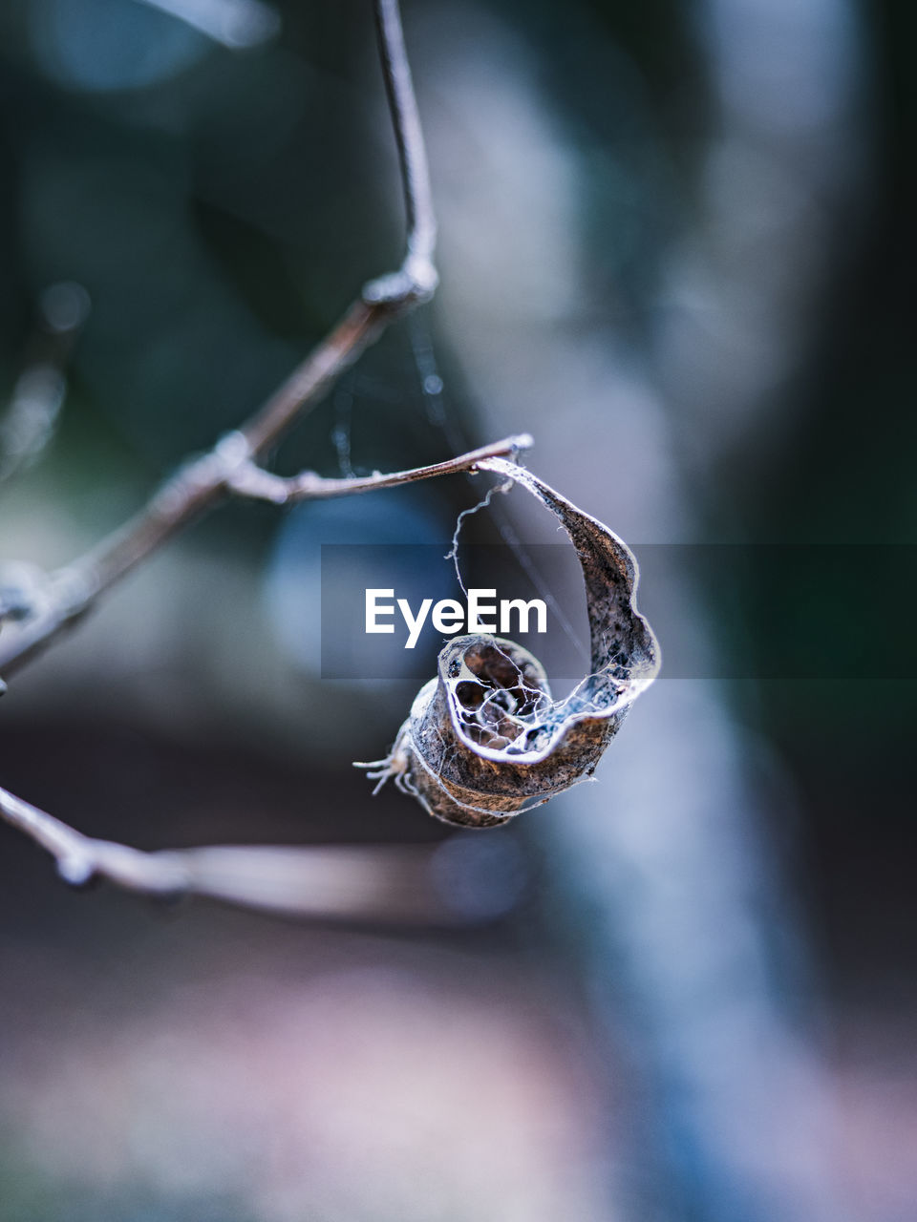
Which of the thin bare twig at <327, 489> or the spot at pixel <28, 636> is the shorter distance from the camera?
A: the spot at pixel <28, 636> B: the thin bare twig at <327, 489>
Answer: B
i need the depth for the spot at pixel <629, 672>
A: 26.8cm B: 47.6cm C: 8.5cm D: 15.1cm
Answer: C
Quick one: depth of the spot at pixel <615, 568>?
A: 8.3cm B: 3.9cm
Answer: A
Tell me how far into the scene the spot at pixel <502, 792> sits, measured from the camera.
A: 5.5cm B: 8.5cm
Answer: B
Please compute the straight-line distance between the spot at pixel <615, 568> and the thin bare twig at <327, 489>.
Answer: 2.5cm
how far the spot at pixel <629, 672> from the spot at pixel <502, 792>
Answer: 1.4cm
